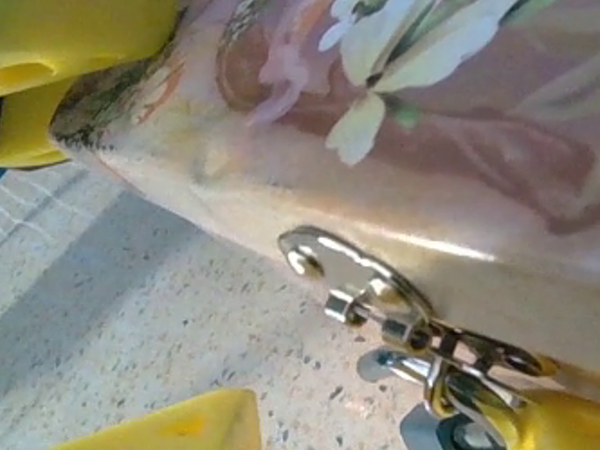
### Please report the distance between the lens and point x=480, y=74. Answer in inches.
2.5

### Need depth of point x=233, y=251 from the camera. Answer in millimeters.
254

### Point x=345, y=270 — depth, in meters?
0.084

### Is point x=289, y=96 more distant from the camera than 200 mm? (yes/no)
No.

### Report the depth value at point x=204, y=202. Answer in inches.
4.0

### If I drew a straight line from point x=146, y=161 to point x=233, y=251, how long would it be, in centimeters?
14.3

